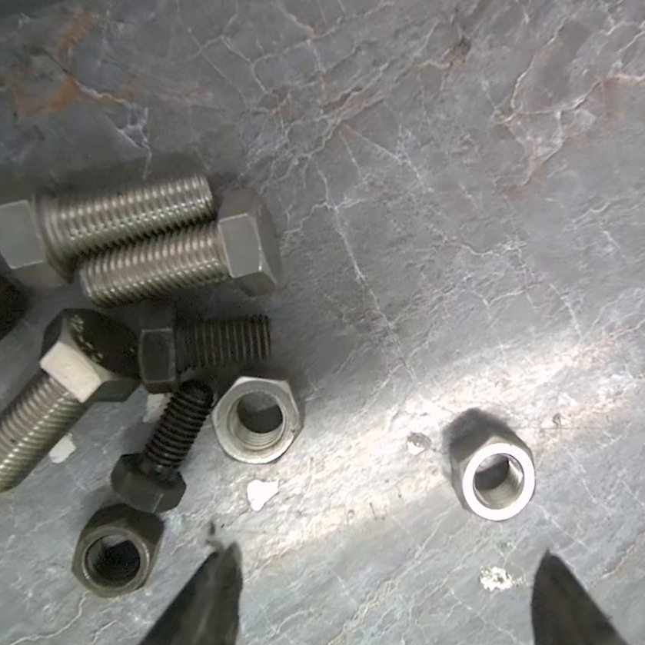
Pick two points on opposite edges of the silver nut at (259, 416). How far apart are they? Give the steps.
Actual span ≈ 2.5 cm
Opposite edges: (226, 453), (289, 384)
Apparent span = sqrt((289 - 226)^2 + (453 - 384)^2) = 93 px
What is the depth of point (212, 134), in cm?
14.7
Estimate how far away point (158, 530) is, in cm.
15.1
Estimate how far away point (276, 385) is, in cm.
14.4
